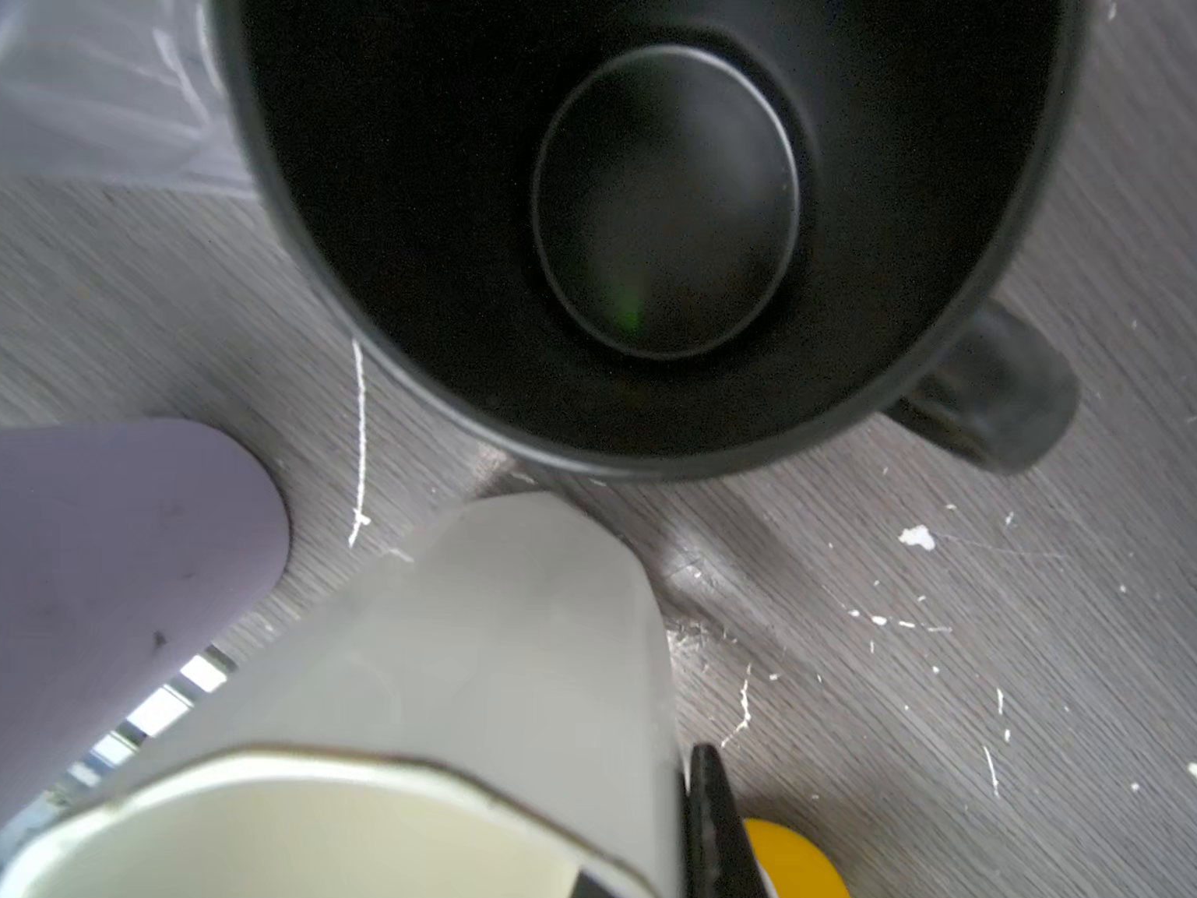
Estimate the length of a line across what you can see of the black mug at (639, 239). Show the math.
Real size ≈ 7.3 cm
Edges: (285, 239), (1018, 239)
Size in the image = 1018 - 285 = 733 px
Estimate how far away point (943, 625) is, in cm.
16.8
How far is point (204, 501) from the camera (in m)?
0.138
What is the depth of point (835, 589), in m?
0.166
